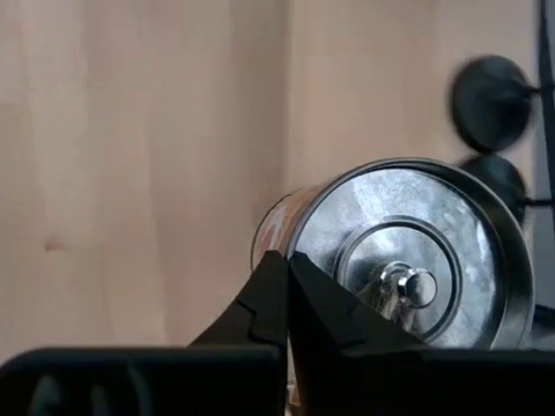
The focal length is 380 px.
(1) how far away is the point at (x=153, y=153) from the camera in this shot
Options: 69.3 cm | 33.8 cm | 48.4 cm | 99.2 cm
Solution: 33.8 cm
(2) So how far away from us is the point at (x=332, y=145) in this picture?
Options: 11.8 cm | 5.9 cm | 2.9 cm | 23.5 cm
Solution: 23.5 cm
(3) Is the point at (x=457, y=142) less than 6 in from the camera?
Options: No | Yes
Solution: No
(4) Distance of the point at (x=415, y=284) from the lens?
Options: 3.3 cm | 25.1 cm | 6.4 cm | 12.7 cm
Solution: 12.7 cm
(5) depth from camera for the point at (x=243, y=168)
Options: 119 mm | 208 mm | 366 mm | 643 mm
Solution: 366 mm
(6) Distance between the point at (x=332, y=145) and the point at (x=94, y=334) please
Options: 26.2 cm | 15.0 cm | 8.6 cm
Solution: 26.2 cm
